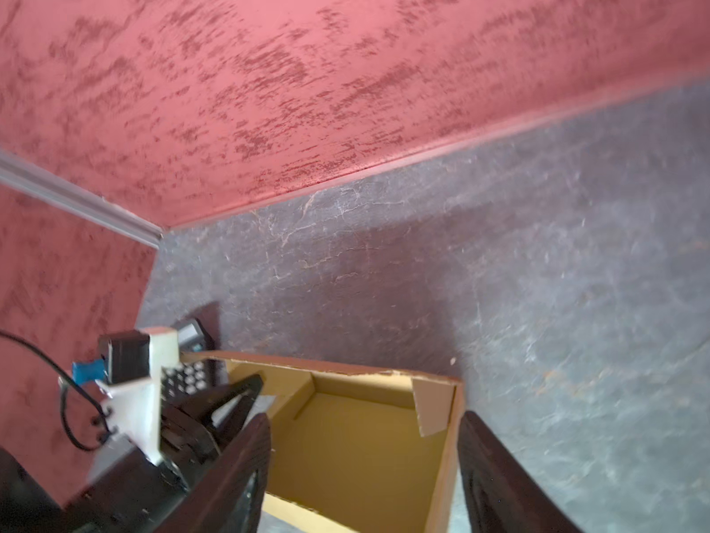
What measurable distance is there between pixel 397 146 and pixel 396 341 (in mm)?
288

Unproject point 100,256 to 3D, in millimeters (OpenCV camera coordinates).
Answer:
(-561, -22, 671)

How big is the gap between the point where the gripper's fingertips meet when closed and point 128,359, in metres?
0.207

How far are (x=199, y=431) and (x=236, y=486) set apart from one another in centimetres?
20.7

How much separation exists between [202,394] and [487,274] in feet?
1.089

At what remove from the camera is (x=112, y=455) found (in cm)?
55.1

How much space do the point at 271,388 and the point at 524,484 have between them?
317 mm

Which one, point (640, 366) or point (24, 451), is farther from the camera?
point (24, 451)

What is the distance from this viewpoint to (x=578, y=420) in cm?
28.3

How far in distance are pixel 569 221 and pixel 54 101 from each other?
2.296 ft

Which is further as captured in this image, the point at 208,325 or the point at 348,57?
the point at 208,325

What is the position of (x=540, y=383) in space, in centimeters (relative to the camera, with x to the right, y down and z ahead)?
(19.0, 11.1, 30.5)

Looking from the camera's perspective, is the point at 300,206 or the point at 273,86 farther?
the point at 300,206

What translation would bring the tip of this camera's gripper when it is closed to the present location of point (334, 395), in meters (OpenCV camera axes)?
(-0.026, 0.102, 0.282)

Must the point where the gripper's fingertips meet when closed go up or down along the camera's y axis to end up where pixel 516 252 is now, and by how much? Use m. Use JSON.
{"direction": "up", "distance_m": 0.064}

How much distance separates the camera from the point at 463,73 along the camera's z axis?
14.23 inches

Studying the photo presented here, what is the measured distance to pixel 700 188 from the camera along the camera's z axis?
296 mm

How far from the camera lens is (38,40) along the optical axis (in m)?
0.347

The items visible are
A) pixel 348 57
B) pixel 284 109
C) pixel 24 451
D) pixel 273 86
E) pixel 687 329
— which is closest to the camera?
pixel 687 329

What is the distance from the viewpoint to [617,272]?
0.305m

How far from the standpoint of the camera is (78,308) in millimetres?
625

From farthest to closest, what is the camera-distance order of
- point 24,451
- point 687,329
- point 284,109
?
1. point 24,451
2. point 284,109
3. point 687,329

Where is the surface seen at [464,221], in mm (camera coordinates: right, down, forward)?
(147, -57, 398)

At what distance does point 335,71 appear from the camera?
366mm

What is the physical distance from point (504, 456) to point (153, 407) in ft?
0.830

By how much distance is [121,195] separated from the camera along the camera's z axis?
0.640 meters

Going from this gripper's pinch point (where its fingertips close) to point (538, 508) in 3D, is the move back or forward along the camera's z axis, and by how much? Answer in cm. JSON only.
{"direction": "back", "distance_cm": 3.6}
